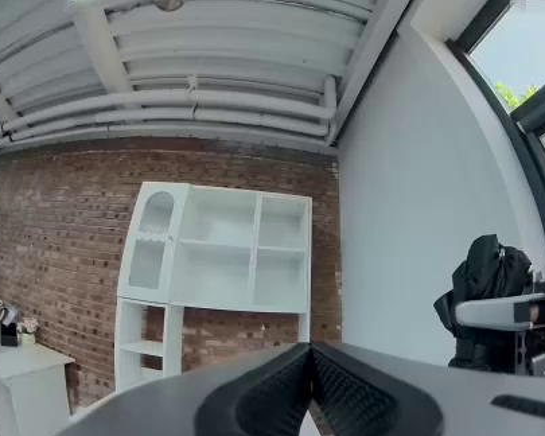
**Question:** distance camera the point at <411, 355>
In metres, please. A rough figure will do. Leave out the unit.
**Answer:** 0.6

**Question:** How much farther than the point at <354, 244> is the point at <155, 136> from the camera in metres? A rough figure will do. Leave out the unit.
**Answer:** 0.5

**Question:** please estimate depth for the point at <166, 135>
In metres, please. A rough figure will do. Leave out the unit.
**Answer:** 1.7

**Question:** Estimate the camera's range to the point at <335, 276>. In metres, please. A rough figure will do. Leave out the unit.
**Answer:** 1.3

